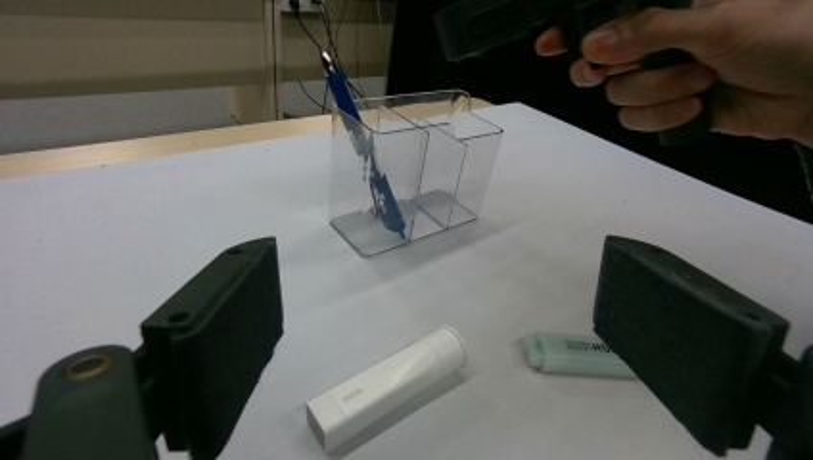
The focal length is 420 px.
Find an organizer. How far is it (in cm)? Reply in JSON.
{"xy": [418, 140], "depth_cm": 27.9}
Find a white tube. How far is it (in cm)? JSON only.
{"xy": [342, 411], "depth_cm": 19.2}
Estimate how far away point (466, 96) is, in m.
0.361
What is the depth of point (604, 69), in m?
0.227
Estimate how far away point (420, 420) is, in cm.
21.3
